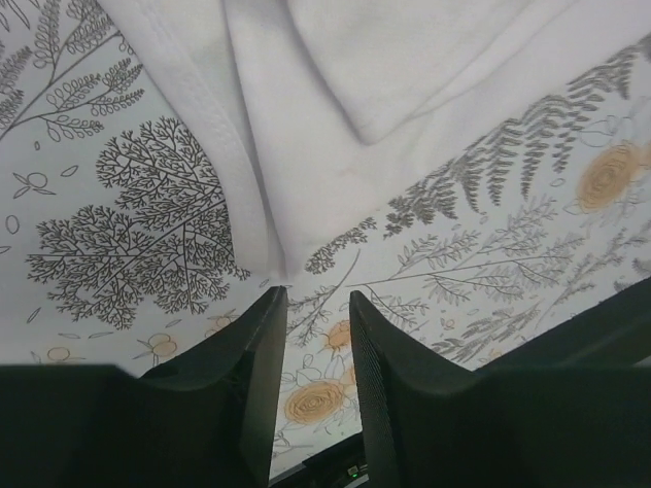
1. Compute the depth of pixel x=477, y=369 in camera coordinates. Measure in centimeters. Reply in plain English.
The camera's distance to pixel x=477, y=369 comes out to 29.1cm.
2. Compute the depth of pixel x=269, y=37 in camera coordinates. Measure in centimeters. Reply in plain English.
The camera's distance to pixel x=269, y=37 comes out to 13.5cm.
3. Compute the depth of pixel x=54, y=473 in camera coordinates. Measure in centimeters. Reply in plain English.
The camera's distance to pixel x=54, y=473 comes out to 2.8cm.
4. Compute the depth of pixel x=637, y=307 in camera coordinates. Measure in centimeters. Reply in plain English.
The camera's distance to pixel x=637, y=307 comes out to 32.1cm.
